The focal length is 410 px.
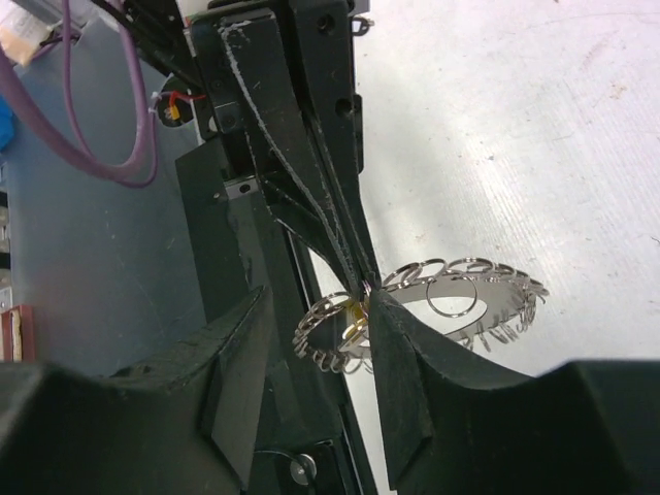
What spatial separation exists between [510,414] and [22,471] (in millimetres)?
46

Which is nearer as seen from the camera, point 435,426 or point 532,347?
point 435,426

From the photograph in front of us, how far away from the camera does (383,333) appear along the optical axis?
11.4 centimetres

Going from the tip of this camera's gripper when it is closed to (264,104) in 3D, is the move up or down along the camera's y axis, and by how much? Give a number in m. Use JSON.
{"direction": "up", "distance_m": 0.075}

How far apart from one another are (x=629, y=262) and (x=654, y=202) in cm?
5.8

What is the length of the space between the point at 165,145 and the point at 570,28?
1.743 ft

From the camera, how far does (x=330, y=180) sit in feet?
0.563

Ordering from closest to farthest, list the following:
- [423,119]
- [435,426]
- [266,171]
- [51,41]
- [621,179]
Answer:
1. [435,426]
2. [266,171]
3. [621,179]
4. [423,119]
5. [51,41]

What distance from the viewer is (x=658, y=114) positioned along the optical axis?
1.208 ft

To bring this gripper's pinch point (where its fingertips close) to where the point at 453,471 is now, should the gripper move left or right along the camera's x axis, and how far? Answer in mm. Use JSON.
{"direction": "right", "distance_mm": 23}

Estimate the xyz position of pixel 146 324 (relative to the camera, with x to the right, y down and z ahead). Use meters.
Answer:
(-0.246, 0.107, 0.550)

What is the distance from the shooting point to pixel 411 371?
8.2 cm

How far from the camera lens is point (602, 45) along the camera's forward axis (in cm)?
39.7

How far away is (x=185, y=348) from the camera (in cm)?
8.9

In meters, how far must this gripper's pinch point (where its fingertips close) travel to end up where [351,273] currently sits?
0.028

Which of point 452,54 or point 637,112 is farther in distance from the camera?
point 452,54

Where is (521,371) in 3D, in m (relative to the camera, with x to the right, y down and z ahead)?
(0.178, 0.116, 0.372)

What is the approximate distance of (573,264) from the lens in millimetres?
372

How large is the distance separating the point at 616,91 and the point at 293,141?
14.91 inches

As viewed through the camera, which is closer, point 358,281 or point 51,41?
point 358,281

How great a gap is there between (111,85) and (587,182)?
0.704 m

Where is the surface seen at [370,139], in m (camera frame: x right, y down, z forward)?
(0.050, -0.124, 0.475)

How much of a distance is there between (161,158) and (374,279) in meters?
0.523

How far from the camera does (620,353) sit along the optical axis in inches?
13.61

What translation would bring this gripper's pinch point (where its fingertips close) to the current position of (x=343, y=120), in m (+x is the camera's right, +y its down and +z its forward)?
(0.010, -0.072, 0.021)

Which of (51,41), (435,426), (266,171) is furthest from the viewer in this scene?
(51,41)

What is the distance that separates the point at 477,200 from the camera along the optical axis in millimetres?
415
